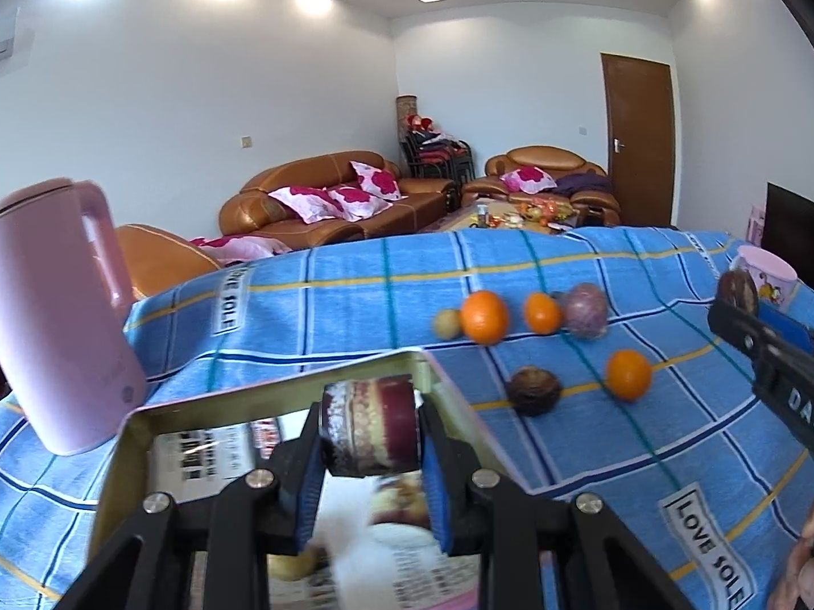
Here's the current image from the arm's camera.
Operator: how wide the cut fruit near (x=368, y=424) is (inches)? Return JSON.
Robot: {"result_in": 1.1}
Operator: Depth of the counter near (x=581, y=476) from the viewer (inches)? Return JSON.
Robot: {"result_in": 6.2}
Operator: Give me the depth of the tin near (x=120, y=465). In inches, please. Return JSON.
Robot: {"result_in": 6.0}
